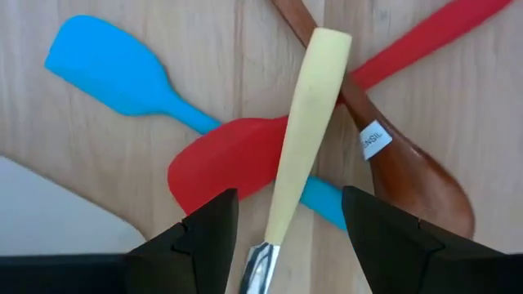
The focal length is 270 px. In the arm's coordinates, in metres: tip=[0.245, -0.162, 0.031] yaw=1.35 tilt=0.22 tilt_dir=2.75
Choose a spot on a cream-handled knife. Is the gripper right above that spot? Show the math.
Cream-handled knife: at (304, 134)
Going straight down, the gripper lands at: (286, 192)
Offset right in the image ≈ 0.005 m
Offset up in the image ≈ 0.026 m
Image right, in the arm's axes = (cos(yaw), sin(yaw)) = (cos(1.35), sin(1.35)) = (0.219, 0.976)
Image up, in the arm's axes = (-sin(yaw), cos(yaw)) = (-0.976, 0.219)
Move = offset right · image right + offset up · image up = 0.005 · (0.219, 0.976) + 0.026 · (-0.976, 0.219) = (-0.024, 0.011) m
Target = tip + move = (0.245, -0.162) + (-0.024, 0.011) = (0.221, -0.151) m
Distance to move = √((-0.024)² + 0.011²) = 0.026 m
Lined up (within 0.02 m)? 0.026 ≥ 0.02, so no
